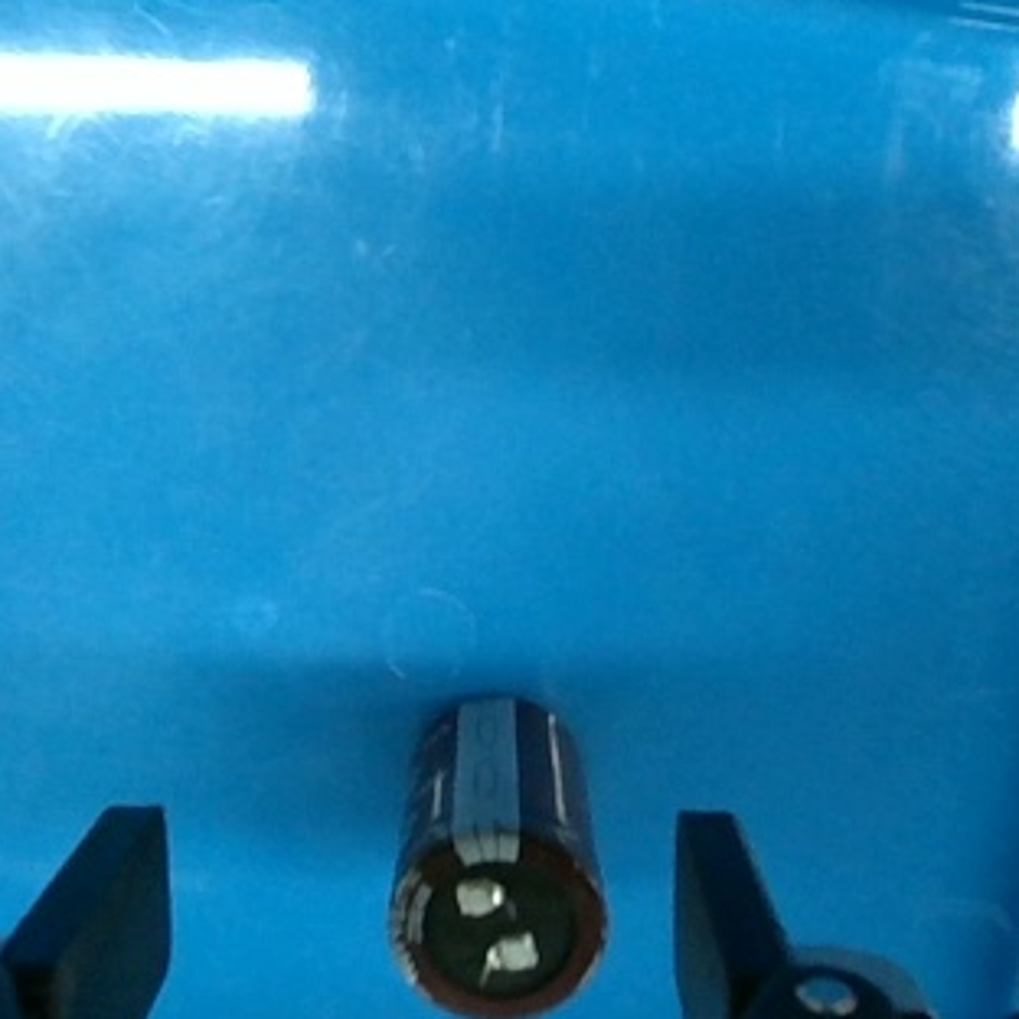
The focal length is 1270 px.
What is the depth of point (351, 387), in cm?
20.6
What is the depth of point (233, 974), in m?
0.23
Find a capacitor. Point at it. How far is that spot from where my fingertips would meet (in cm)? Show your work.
Where the fingertips would meet: at (417, 914), depth ≈ 16.4 cm
Capacitor: at (498, 919), depth ≈ 17.1 cm
Forward = object depth − fingertip depth = 17.1 − 16.4 = 0.7 cm
Right of the fingertips ≈ 1.0 cm
Down from the fingertips ≈ 0.3 cm
Total distance = √(forward² + right² + down²) = √(0.7² + 1.0² + 0.3²) = 1.3 cm
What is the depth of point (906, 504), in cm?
21.1
